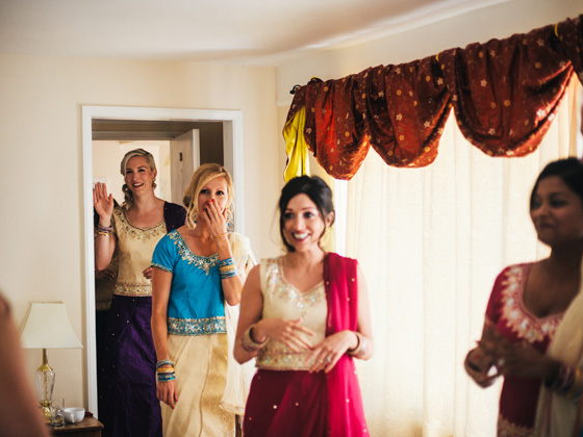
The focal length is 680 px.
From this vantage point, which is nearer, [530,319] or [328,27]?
[530,319]

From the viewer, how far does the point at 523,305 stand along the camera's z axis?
1.20 metres

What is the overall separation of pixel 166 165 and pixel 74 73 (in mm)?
1666

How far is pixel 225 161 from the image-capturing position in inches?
133

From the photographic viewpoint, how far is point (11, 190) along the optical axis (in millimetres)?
2918

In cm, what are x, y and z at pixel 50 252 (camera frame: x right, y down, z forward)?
(-106, 15, 300)

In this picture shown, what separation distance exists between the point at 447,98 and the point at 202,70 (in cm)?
139

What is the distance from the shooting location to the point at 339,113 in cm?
274

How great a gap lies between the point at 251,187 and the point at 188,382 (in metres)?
1.53

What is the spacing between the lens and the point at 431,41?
2589 millimetres

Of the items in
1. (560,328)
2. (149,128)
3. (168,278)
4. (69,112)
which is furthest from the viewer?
(149,128)

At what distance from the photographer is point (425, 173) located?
263cm

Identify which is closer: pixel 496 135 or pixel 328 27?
pixel 496 135

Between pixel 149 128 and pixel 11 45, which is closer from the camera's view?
pixel 11 45

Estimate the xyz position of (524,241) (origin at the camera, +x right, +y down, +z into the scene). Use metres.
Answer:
(0.73, 0.07, 2.14)

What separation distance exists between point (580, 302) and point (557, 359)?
0.10m

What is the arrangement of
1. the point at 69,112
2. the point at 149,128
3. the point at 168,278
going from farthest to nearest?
the point at 149,128 > the point at 69,112 > the point at 168,278

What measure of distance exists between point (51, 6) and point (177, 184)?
173cm

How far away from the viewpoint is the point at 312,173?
3.19 metres

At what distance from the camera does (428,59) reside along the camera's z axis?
2389mm

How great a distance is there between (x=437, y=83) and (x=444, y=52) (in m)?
0.11

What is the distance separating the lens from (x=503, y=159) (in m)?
2.29

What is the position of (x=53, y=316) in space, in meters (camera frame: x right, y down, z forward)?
(-0.97, 0.40, 2.78)
